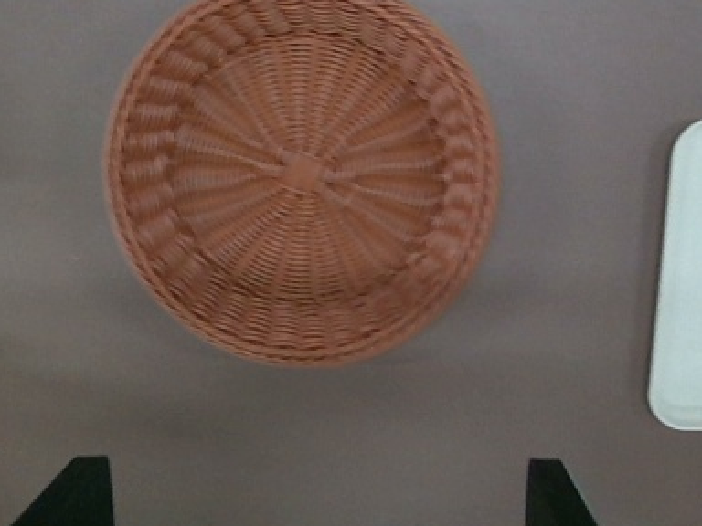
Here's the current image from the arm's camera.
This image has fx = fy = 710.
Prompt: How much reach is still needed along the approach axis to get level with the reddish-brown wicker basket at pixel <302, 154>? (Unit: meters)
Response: Around 0.417m to go.

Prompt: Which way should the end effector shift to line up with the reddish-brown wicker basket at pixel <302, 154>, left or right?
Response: left

